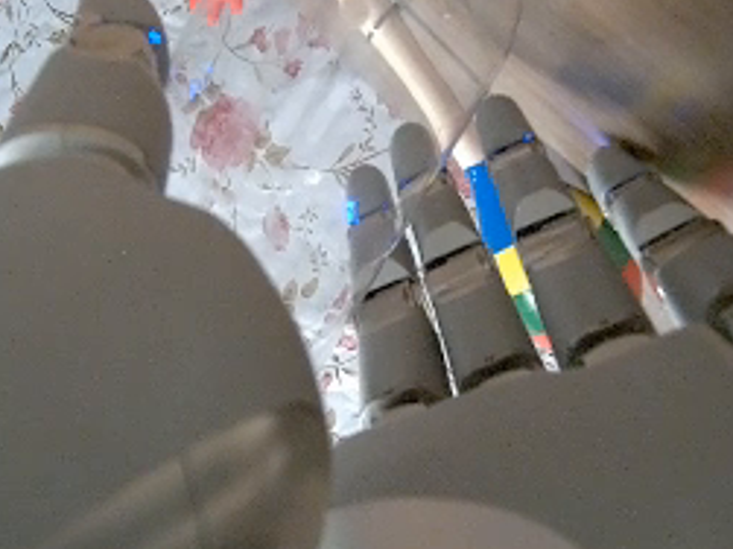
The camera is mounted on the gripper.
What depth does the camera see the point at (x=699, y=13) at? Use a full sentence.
The picture puts the point at (x=699, y=13) at a depth of 10.3 cm.
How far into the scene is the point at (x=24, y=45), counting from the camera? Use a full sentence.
From the lens, the point at (x=24, y=45) is about 77.1 cm away.
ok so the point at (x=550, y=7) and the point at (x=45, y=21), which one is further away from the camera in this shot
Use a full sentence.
Between the point at (x=550, y=7) and the point at (x=45, y=21), the more distant from the lens is the point at (x=45, y=21).
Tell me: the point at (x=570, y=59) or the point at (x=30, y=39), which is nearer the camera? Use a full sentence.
Of the point at (x=570, y=59) and the point at (x=30, y=39), the lower depth value goes to the point at (x=570, y=59).
